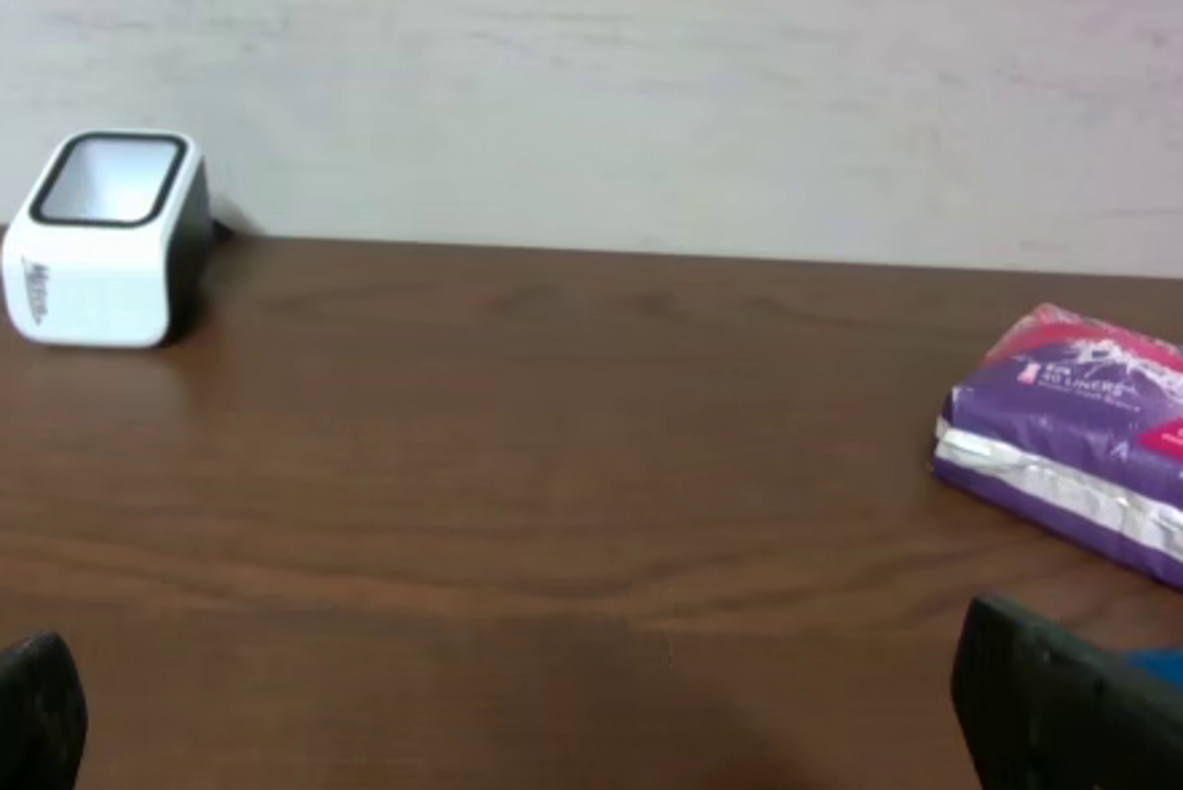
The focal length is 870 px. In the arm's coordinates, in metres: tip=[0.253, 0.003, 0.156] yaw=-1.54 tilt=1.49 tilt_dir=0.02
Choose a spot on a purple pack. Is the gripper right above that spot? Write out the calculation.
Purple pack: pixel (1141, 445)
Spot straight below the gripper: below the image
Offset right in the image ≈ 0.258 m
Offset up in the image ≈ 0.217 m
Image right, in the arm's axes = (cos(yaw), sin(yaw)) = (cos(-1.54), sin(-1.54)) = (0.031, -1.000)
Image up, in the arm's axes = (-sin(yaw), cos(yaw)) = (1.000, 0.031)
Move = offset right × image right + offset up × image up = 0.258 × (0.031, -1.000) + 0.217 × (1.000, 0.031) = (0.225, -0.251) m
Target = tip + move = (0.253, 0.003) + (0.225, -0.251) = (0.478, -0.248) m
Distance to move = √(0.225² + (-0.251)²) = 0.337 m
Lined up (within 0.02 m)? 0.337 ≥ 0.02, so no
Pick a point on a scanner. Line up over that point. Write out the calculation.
Scanner: pixel (108, 237)
Spot straight below the gripper: below the image
Offset right in the image ≈ -0.195 m
Offset up in the image ≈ 0.353 m
Image right, in the arm's axes = (cos(yaw), sin(yaw)) = (cos(-1.54), sin(-1.54)) = (0.031, -1.000)
Image up, in the arm's axes = (-sin(yaw), cos(yaw)) = (1.000, 0.031)
Move = offset right × image right + offset up × image up = -0.195 × (0.031, -1.000) + 0.353 × (1.000, 0.031) = (0.347, 0.206) m
Target = tip + move = (0.253, 0.003) + (0.347, 0.206) = (0.600, 0.209) m
Distance to move = √(0.347² + 0.206²) = 0.404 m
Already lined up (within 0.02 m)? 0.404 ≥ 0.02, so no
